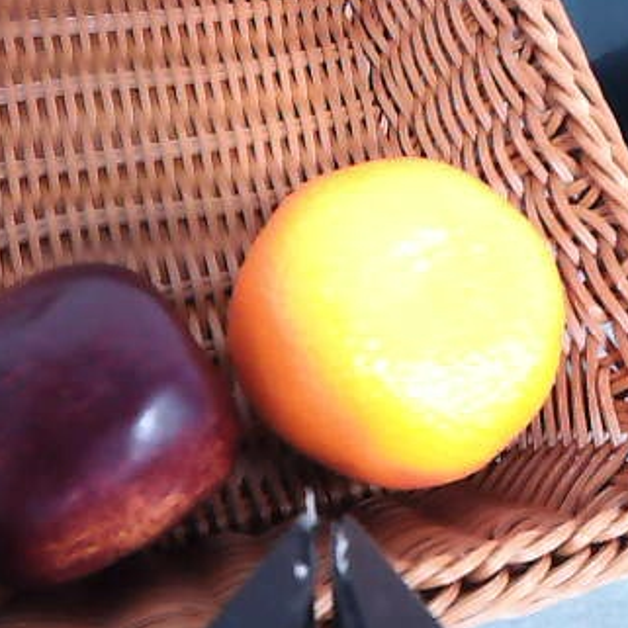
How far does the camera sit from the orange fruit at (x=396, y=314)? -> 18.4 centimeters
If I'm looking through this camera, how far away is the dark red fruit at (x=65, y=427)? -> 16.3 centimeters
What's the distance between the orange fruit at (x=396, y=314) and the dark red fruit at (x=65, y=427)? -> 6.9 centimeters
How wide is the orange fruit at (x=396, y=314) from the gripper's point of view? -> 7.2 centimeters
